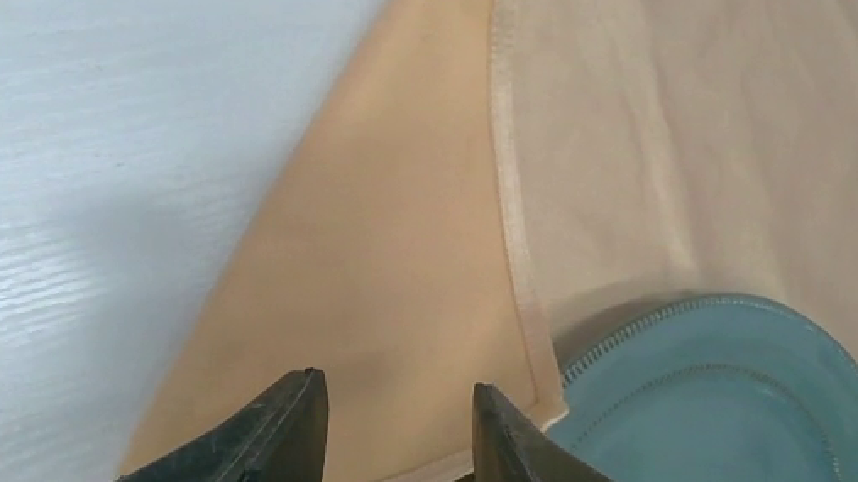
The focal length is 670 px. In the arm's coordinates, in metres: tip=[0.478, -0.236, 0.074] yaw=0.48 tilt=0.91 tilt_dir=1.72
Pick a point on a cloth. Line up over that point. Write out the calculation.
Cloth: at (368, 274)
Spot straight below the gripper: (334, 364)
Error right in the picture ~ 0.010 m
Error up in the picture ~ 0.028 m
Picture right, in the arm's axes = (cos(yaw), sin(yaw)) = (cos(0.48), sin(0.48)) = (0.887, 0.462)
Picture up, in the arm's axes = (-sin(yaw), cos(yaw)) = (-0.462, 0.887)
Move = error right * picture right + error up * picture up = 0.010 * (0.887, 0.462) + 0.028 * (-0.462, 0.887) = (-0.004, 0.029) m
Target = tip + move = (0.478, -0.236) + (-0.004, 0.029) = (0.474, -0.207) m
Distance to move = sqrt((-0.004)**2 + 0.029**2) = 0.029 m
Already lined up (within 0.02 m)? 0.029 >= 0.02, so no
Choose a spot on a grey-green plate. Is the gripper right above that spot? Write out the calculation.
Grey-green plate: at (721, 406)
Spot straight below the gripper: (334, 364)
Error right in the picture ~ 0.150 m
Error up in the picture ~ -0.021 m
Picture right, in the arm's axes = (cos(yaw), sin(yaw)) = (cos(0.48), sin(0.48)) = (0.887, 0.462)
Picture up, in the arm's axes = (-sin(yaw), cos(yaw)) = (-0.462, 0.887)
Move = error right * picture right + error up * picture up = 0.150 * (0.887, 0.462) + (-0.021) * (-0.462, 0.887) = (0.143, 0.051) m
Target = tip + move = (0.478, -0.236) + (0.143, 0.051) = (0.621, -0.185) m
Distance to move = sqrt(0.143**2 + 0.051**2) = 0.152 m
Lined up (within 0.02 m)? 0.152 >= 0.02, so no
